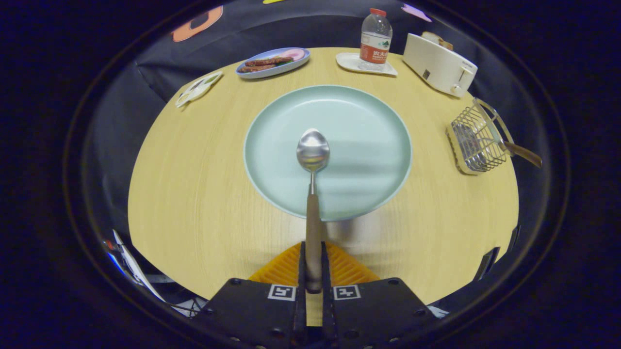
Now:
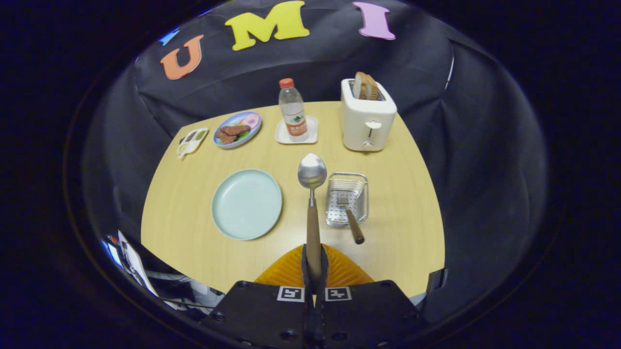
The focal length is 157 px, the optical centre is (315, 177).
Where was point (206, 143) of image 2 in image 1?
[222, 82]
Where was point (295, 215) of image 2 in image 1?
[421, 158]
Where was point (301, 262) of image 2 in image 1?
on the gripper
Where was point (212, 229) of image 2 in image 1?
[245, 206]
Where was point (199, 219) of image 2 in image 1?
[211, 191]
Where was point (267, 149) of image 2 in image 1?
[332, 75]
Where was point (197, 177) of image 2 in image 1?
[206, 122]
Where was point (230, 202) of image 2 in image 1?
[288, 142]
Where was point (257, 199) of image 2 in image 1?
[352, 133]
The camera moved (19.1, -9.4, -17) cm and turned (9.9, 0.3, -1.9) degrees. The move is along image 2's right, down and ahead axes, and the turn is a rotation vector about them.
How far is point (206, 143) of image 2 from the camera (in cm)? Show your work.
In image 1: (222, 82)
Lens distortion: too large to triangulate
Depth by eye ≈ 51.6 cm
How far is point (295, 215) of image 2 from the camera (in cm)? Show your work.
In image 1: (421, 158)
Lens distortion: too large to triangulate
Depth by eye ≈ 35.0 cm
